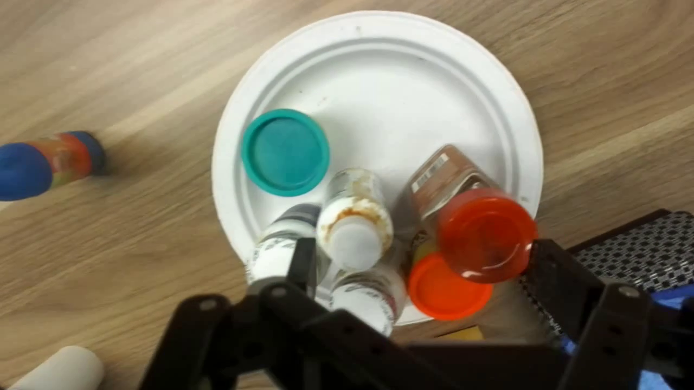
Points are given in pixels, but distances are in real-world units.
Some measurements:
The distance separating point [447, 45] and point [264, 271] is roughly 6.6 inches.
Point [447, 45] sits 9.3 inches from the camera.
Looking through the camera, point [264, 271] is about 8.4 inches away.
The distance from point [182, 255] to point [662, 85] is 14.1 inches.
Looking through the camera, point [270, 313] is about 4.2 inches away.
The distance from the camera to point [487, 370] comes out to 3.4 inches.
Checking point [182, 255] against point [662, 85], the farther from the camera turns out to be point [182, 255].
From the viewpoint of this photo, point [598, 329] is 3.6 inches away.
